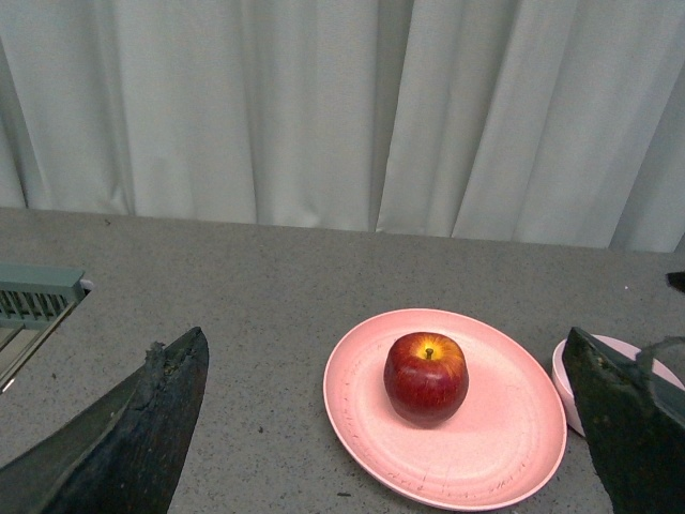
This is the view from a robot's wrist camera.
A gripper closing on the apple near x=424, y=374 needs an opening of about 0.074 m.
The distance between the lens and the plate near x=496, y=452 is 0.379 m.
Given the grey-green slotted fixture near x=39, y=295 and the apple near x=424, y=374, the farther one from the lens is the grey-green slotted fixture.
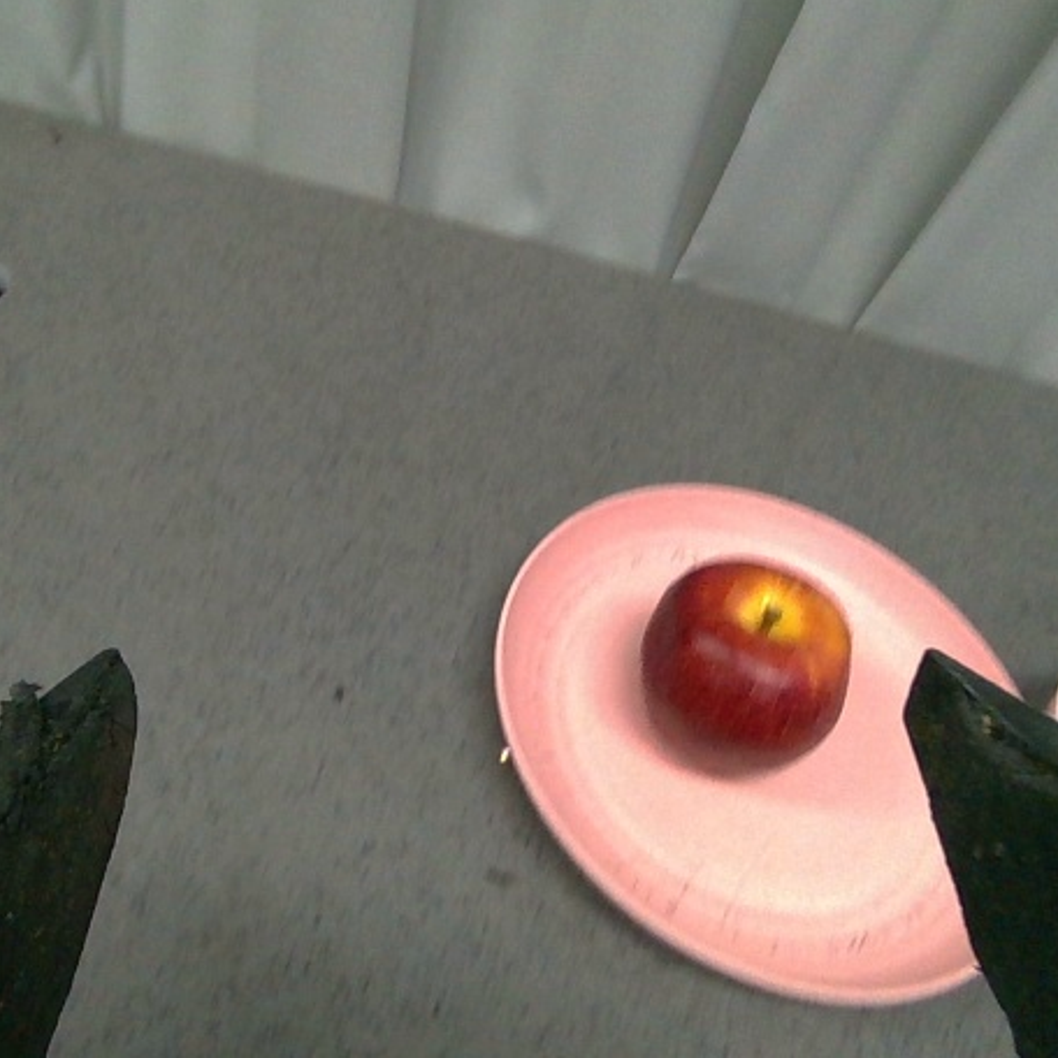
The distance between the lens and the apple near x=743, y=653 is 0.325 m.
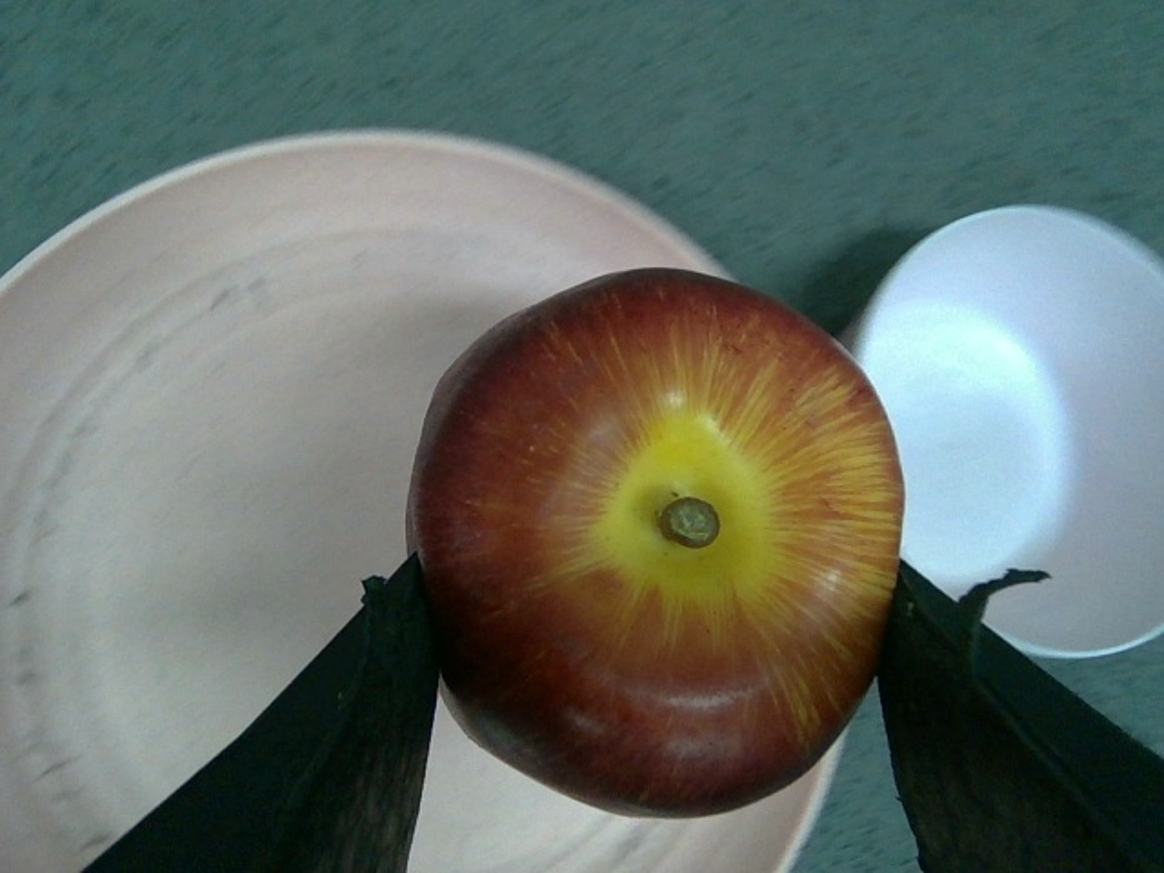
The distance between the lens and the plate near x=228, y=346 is 0.183 m.
